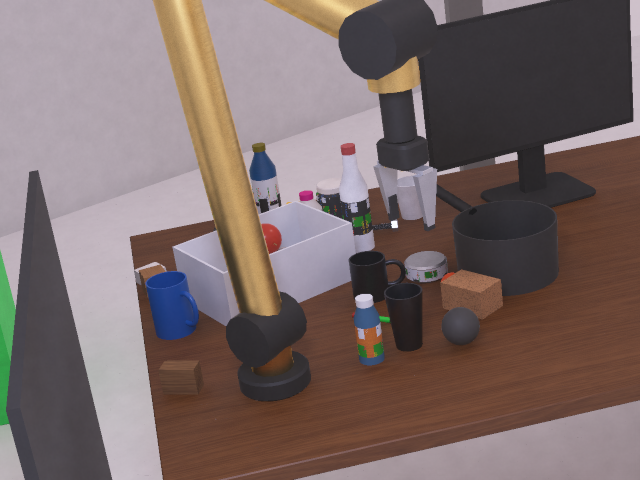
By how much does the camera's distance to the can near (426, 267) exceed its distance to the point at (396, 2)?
~0.72 m

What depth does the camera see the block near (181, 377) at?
~2.02 m

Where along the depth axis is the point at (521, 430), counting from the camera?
~3.39 m

